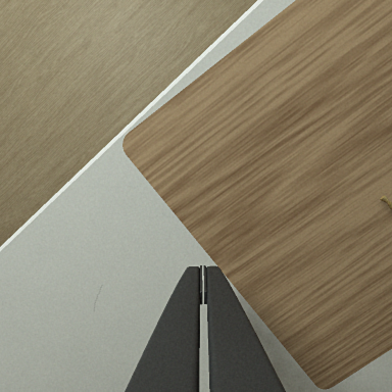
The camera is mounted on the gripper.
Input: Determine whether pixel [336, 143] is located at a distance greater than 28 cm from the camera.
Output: no
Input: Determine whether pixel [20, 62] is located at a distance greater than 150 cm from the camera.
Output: no
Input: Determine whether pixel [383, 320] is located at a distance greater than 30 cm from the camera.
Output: no
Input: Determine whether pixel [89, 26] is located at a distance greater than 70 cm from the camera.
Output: yes
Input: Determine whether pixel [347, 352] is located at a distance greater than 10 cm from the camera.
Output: yes
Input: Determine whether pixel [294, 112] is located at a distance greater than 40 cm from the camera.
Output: no
